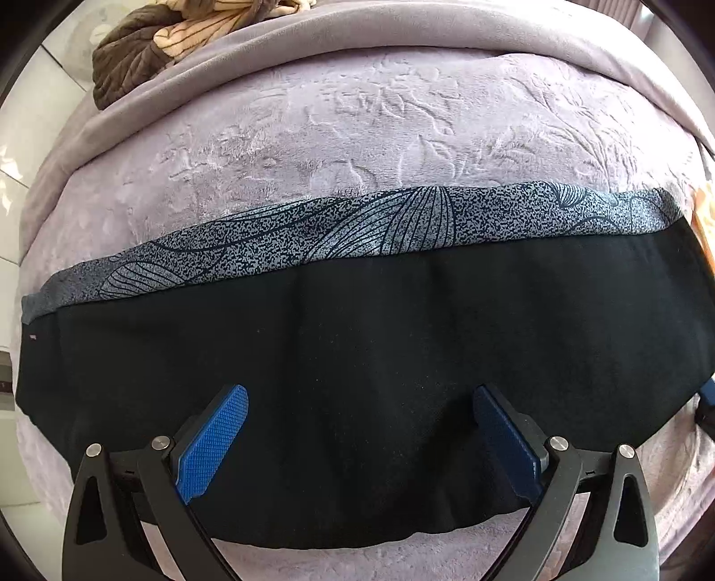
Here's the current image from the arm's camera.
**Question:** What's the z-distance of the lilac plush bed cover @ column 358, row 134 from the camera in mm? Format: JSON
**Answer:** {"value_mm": 142}

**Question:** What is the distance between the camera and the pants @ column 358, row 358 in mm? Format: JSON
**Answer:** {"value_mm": 114}

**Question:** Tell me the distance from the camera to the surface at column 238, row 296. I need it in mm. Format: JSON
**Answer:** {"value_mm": 131}

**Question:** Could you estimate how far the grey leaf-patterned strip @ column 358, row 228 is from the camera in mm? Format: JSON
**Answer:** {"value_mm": 125}

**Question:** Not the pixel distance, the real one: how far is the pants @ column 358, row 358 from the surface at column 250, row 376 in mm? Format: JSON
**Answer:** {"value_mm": 51}

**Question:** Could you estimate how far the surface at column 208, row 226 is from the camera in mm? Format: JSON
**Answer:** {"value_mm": 128}

